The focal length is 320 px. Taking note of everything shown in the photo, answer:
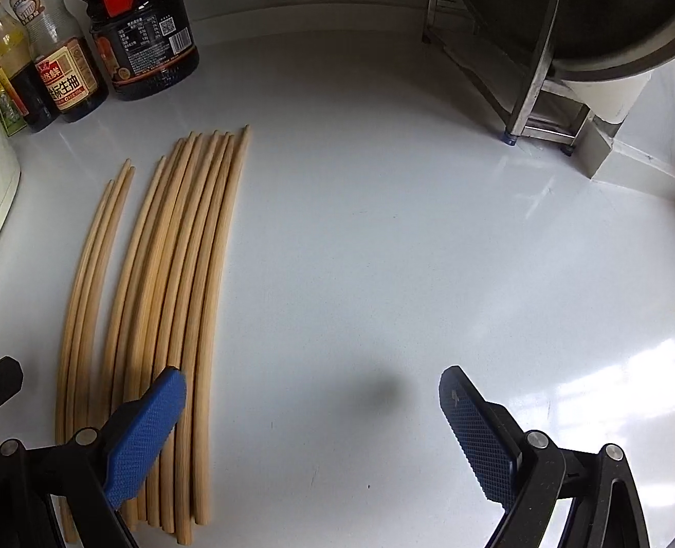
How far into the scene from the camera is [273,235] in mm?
161

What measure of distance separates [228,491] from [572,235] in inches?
9.67

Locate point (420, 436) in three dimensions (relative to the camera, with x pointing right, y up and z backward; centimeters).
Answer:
(3.6, -6.7, -11.7)

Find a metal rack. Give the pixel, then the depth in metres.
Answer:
(535, 76), 0.151 metres

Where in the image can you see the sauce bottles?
(70, 62)

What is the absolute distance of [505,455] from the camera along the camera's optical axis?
0.206 ft

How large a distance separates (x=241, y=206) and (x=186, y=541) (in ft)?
0.569

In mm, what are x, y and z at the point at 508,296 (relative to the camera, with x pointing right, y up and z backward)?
(90, -11, -148)

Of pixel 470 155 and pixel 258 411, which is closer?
pixel 258 411

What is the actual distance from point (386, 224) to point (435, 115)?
0.123 meters

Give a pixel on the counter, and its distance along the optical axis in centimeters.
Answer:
(414, 248), 16.0 centimeters

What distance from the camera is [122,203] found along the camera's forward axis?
6.74 inches

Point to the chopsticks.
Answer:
[178, 299]

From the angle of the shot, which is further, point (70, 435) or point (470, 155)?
point (470, 155)

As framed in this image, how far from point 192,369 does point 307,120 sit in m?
0.180

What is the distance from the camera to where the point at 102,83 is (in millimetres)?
240

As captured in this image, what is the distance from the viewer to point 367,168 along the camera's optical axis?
185mm

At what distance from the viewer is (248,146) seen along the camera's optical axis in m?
0.195

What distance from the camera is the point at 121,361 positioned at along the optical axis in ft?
0.401

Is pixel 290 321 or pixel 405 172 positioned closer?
pixel 290 321

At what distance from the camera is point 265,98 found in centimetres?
22.5
